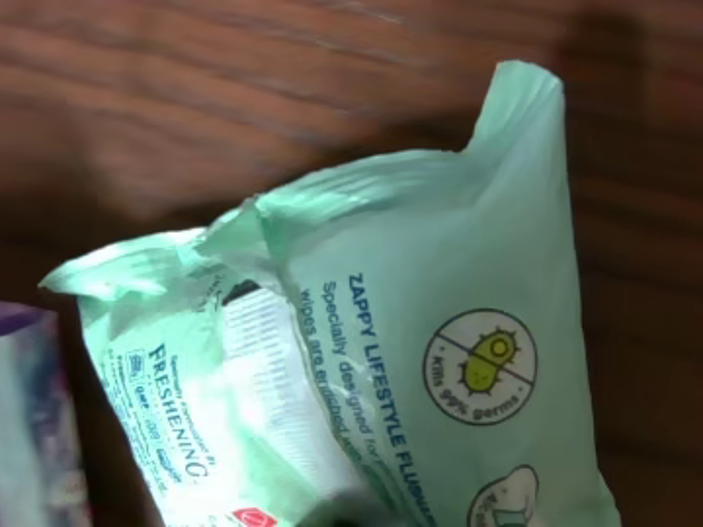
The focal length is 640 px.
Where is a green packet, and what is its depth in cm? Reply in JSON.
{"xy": [336, 344], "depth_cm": 8.1}
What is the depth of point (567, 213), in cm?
8.3
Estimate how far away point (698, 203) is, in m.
0.09
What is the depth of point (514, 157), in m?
0.08
